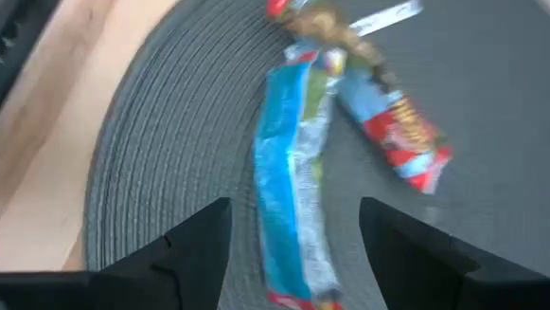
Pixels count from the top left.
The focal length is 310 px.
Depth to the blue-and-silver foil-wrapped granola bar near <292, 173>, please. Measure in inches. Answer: The distance from the camera to the blue-and-silver foil-wrapped granola bar near <292, 173> is 6.0 in.
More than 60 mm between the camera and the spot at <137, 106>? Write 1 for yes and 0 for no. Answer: 1
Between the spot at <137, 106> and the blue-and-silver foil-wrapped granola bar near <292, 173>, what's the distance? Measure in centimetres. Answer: The estimated distance from the blue-and-silver foil-wrapped granola bar near <292, 173> to the spot at <137, 106> is 8.7 cm.
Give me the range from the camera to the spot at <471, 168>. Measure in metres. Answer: The spot at <471, 168> is at a depth of 0.206 m.
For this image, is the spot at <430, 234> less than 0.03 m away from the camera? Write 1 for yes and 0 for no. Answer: 0
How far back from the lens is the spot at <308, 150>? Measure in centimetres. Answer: Seen from the camera, the spot at <308, 150> lies at a depth of 15.5 cm.
